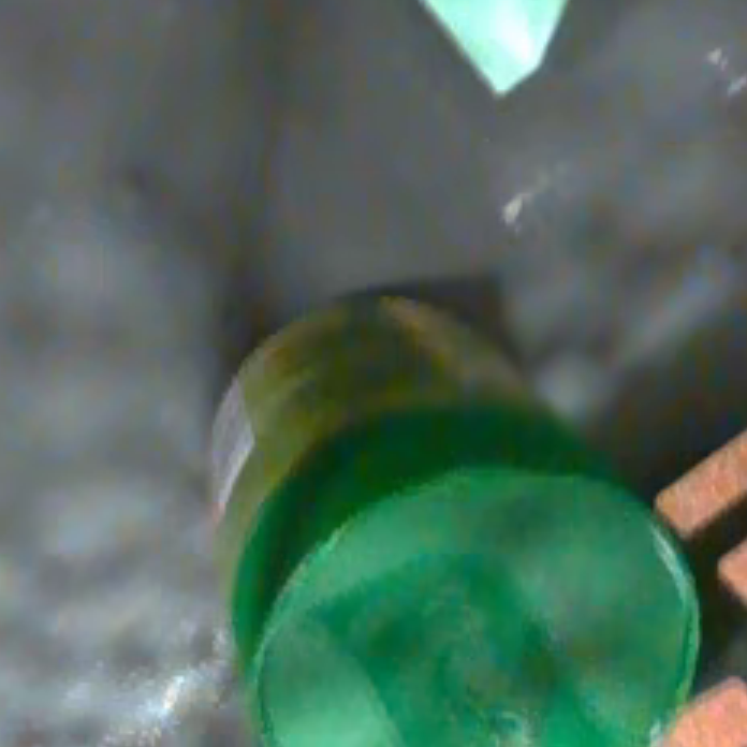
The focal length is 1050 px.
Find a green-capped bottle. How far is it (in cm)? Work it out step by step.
Location: (462, 587)
Opposite edges: (234, 619), (649, 515)
Span in the image = sqrt((649 - 234)^2 + (619 - 515)^2) = 428 px
True span ≈ 6.0 cm
Distance from the camera = focal length * true span / span in the image = 1050 * 6.0 / 428 = 14.7 cm
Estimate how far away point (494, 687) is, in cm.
15.4
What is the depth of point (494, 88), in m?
0.204
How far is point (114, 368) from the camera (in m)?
0.216
